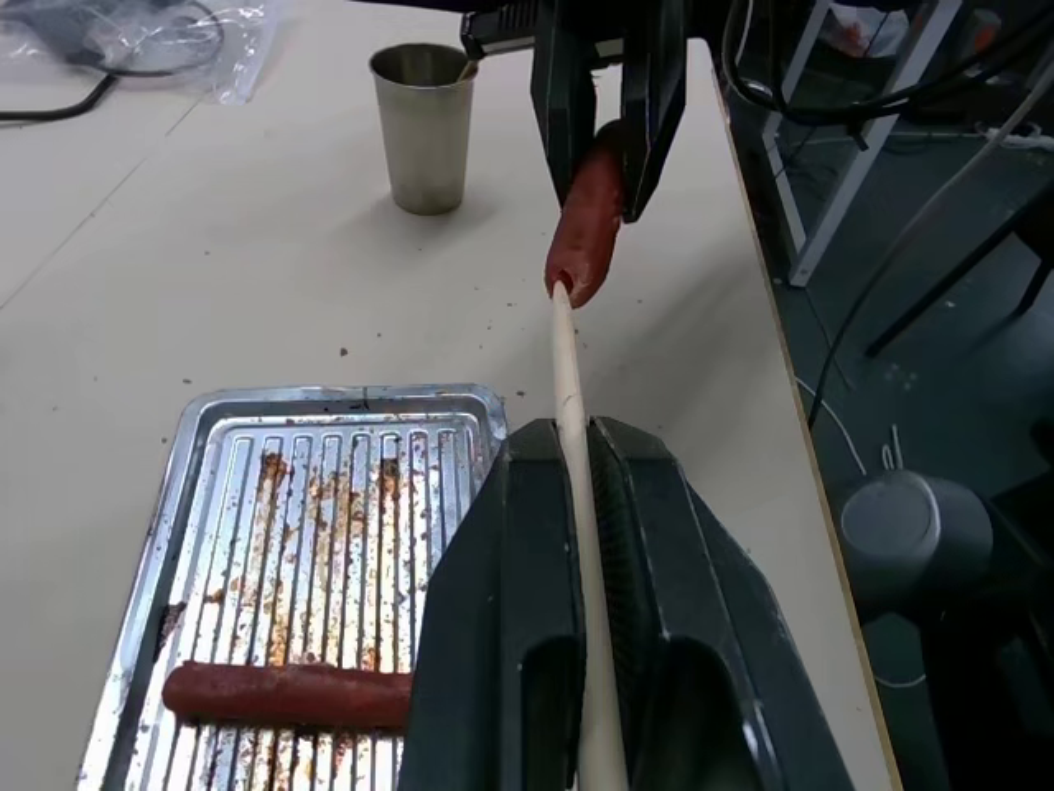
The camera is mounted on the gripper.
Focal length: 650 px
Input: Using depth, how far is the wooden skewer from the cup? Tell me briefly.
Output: Approximately 31.5 cm.
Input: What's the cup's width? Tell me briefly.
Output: Best guess: 5.1 cm.
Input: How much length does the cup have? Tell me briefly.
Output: close to 10.2 cm
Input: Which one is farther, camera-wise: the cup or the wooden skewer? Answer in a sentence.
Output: The cup is farther.
